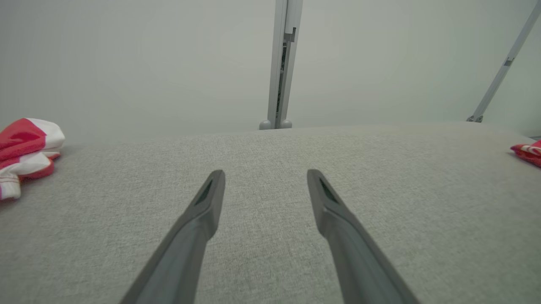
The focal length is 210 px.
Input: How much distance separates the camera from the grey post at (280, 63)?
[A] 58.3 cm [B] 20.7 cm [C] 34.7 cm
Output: [A]
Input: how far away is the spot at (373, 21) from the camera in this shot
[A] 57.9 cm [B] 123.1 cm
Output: [A]
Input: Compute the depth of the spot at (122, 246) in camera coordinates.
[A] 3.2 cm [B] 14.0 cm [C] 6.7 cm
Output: [B]
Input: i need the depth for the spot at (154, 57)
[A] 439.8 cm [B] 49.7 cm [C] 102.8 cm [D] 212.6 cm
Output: [B]
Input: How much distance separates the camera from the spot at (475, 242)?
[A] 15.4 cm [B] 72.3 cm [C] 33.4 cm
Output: [A]
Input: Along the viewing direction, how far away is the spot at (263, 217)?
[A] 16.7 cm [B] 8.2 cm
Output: [A]
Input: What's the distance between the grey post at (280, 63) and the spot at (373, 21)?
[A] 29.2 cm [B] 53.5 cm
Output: [A]
